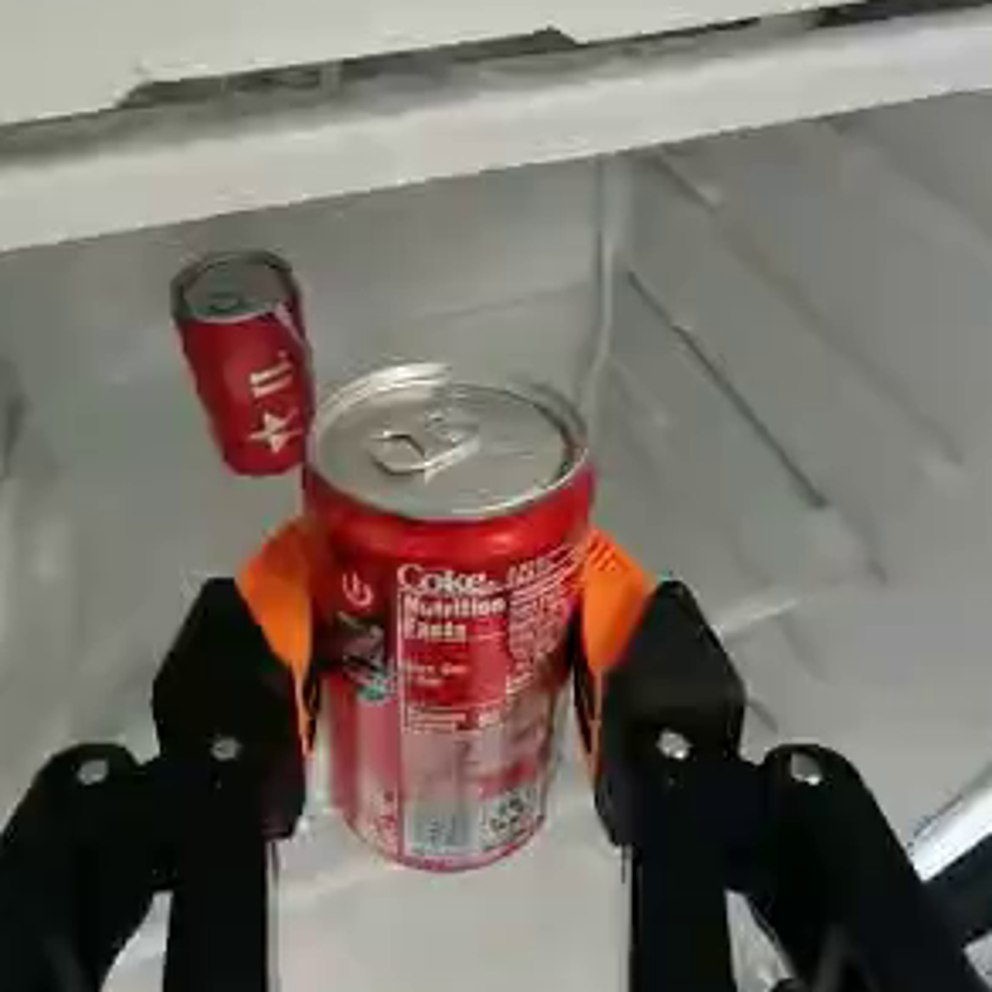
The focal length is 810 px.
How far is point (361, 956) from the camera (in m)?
0.587
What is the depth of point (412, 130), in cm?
16.4
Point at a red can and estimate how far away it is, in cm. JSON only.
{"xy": [443, 484], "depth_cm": 14.5}
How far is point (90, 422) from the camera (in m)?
0.505
